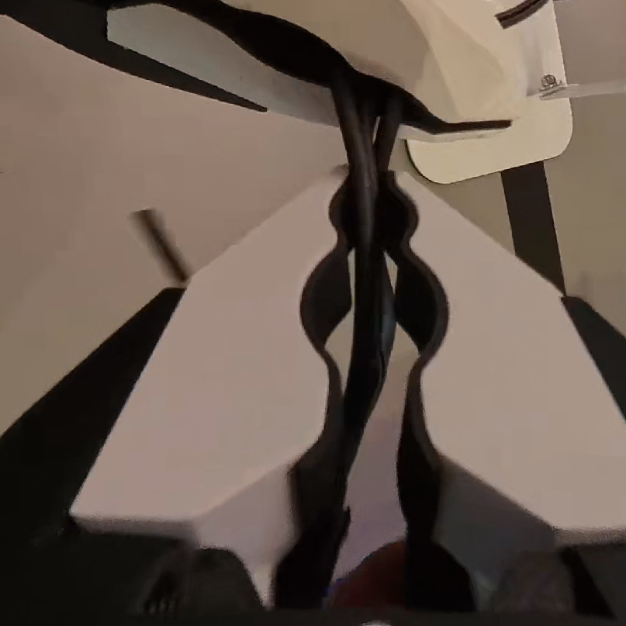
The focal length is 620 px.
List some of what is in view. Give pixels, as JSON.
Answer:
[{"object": "white plate", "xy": [506, 151]}]

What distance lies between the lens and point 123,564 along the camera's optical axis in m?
0.066

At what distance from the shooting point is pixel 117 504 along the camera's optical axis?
7.1 centimetres

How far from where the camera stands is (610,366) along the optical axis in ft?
0.264

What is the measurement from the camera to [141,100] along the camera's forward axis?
0.341m

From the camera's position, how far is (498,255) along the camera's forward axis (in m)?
0.100

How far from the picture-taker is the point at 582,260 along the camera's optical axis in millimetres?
505

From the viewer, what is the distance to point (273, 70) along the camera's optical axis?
0.129 m

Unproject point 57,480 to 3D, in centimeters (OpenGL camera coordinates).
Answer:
(-2.7, -1.7, -7.4)

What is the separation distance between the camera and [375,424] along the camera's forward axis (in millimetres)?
430

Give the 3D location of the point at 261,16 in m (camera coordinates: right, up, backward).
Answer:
(-0.010, 0.062, -0.123)
